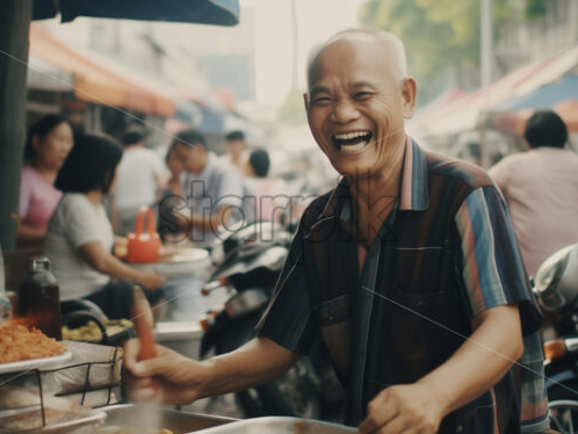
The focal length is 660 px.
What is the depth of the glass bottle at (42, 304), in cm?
234.0
